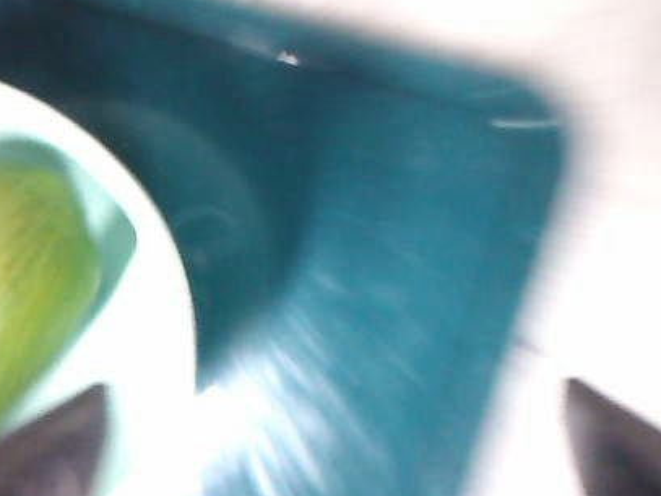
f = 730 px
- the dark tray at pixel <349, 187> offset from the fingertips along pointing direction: 8.1 cm
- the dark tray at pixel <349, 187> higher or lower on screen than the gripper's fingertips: higher
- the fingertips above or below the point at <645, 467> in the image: above
